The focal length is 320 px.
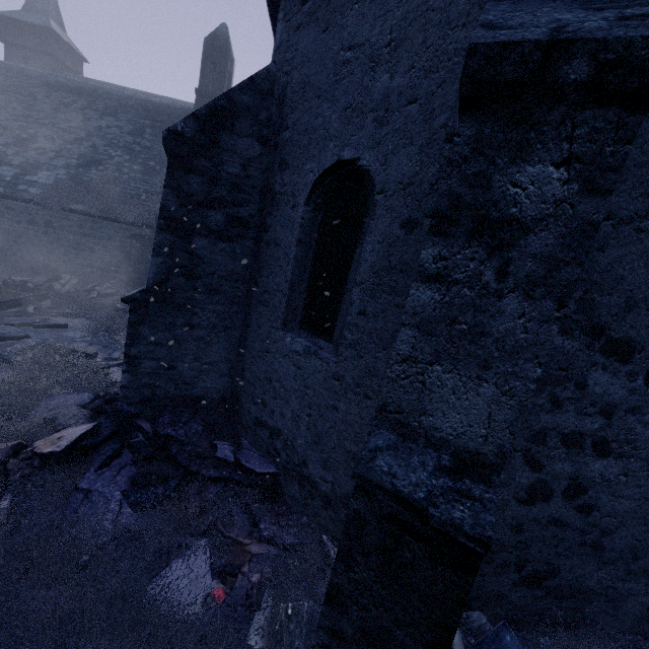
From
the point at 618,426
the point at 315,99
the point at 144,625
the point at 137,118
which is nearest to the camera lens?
the point at 144,625

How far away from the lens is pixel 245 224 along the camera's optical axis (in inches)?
161

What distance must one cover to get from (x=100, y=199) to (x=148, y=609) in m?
13.6

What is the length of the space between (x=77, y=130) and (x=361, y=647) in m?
19.7

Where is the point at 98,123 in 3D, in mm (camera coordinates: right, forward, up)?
(-10359, 14898, 9242)

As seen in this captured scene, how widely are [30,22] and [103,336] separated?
33146mm

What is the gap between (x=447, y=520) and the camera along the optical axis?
1.33 m

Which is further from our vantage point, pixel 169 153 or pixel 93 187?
pixel 93 187

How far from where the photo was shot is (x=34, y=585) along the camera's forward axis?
8.00 ft

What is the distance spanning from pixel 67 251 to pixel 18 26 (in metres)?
27.4

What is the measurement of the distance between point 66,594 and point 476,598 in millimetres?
3355

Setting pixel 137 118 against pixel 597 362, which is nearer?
pixel 597 362

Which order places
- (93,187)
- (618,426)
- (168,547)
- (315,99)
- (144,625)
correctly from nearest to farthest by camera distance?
(144,625), (618,426), (168,547), (315,99), (93,187)

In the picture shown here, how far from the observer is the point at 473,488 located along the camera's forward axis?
4.63 feet

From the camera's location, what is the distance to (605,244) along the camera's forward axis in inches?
88.2

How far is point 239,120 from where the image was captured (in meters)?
3.76

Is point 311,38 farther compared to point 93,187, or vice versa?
point 93,187

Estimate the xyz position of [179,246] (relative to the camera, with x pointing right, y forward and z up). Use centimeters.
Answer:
(-173, 389, 93)

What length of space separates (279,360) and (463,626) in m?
3.09

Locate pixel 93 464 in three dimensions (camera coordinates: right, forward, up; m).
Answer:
(-2.43, 3.42, -1.48)

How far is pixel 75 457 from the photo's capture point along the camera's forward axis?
3.62 m

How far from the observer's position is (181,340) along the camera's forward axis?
4.18m

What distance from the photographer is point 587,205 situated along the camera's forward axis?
1267mm
